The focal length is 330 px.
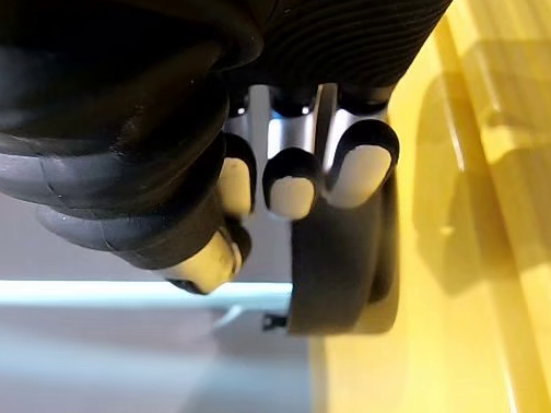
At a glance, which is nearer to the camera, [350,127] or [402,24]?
[402,24]

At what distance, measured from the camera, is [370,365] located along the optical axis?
229 millimetres

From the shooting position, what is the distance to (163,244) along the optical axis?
3.30 inches

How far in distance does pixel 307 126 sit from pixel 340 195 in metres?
0.031

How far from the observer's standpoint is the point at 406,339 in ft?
0.650

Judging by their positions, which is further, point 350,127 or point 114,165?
point 350,127

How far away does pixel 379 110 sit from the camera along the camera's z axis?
0.122m

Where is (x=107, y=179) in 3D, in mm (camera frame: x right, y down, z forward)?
(-33, -5, 61)

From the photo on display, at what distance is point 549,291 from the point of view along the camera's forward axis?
0.124 meters

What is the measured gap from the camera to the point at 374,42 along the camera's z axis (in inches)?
3.49

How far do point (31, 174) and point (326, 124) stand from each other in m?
0.105

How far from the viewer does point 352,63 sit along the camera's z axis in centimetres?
9.6

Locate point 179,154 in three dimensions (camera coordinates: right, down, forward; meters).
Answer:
(-0.019, -0.010, 0.065)

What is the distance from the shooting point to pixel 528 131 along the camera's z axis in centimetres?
14.6

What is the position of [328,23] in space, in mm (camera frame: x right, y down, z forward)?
(12, -43, 81)

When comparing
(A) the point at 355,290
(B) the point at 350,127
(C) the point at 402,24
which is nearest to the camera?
(C) the point at 402,24

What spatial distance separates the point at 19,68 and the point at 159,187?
32mm

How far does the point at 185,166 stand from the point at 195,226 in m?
0.025

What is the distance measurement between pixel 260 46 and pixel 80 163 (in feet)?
0.142

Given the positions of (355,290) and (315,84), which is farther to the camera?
(355,290)

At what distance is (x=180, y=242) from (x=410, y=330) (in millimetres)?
163

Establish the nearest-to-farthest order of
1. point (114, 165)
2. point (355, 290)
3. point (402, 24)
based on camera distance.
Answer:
point (114, 165) → point (402, 24) → point (355, 290)

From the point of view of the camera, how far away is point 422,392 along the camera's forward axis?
0.585ft
